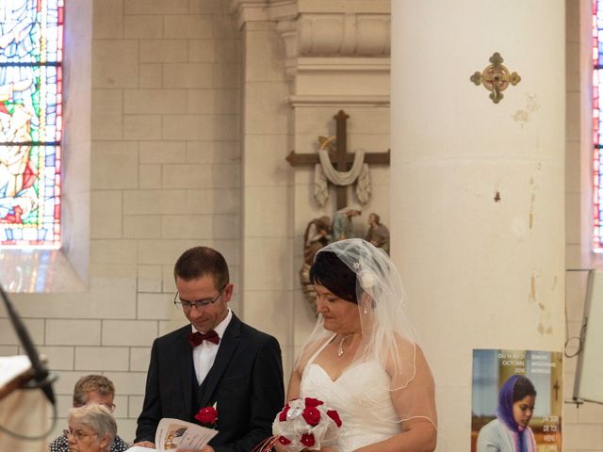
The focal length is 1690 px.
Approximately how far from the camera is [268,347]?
19.6 ft

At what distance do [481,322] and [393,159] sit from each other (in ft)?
2.78

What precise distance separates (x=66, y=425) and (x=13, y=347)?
72cm

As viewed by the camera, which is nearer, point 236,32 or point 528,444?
point 528,444

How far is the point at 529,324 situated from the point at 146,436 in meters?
1.81

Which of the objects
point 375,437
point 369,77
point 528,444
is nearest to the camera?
point 375,437

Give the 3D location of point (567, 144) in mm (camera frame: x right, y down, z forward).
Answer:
(2043, -625, 13007)

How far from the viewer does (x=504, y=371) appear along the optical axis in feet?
22.7

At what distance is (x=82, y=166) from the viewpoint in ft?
43.1

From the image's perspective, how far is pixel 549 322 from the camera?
7.03 meters

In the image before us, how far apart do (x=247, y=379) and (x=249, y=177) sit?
6593 mm

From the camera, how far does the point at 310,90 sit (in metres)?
12.2

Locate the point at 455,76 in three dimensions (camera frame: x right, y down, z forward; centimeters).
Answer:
(64, -62, 708)

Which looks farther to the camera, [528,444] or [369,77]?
[369,77]

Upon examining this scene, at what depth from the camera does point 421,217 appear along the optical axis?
7.13m

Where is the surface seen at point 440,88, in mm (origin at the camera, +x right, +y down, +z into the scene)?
(583, -575, 7110)

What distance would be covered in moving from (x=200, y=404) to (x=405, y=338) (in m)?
0.80

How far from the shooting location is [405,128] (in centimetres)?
724

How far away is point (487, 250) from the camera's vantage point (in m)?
6.99

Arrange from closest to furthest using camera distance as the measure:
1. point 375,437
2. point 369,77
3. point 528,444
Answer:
point 375,437, point 528,444, point 369,77

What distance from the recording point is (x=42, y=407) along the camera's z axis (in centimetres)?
324

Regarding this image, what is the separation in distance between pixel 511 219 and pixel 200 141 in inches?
246

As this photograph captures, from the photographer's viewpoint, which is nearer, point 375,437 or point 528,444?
point 375,437
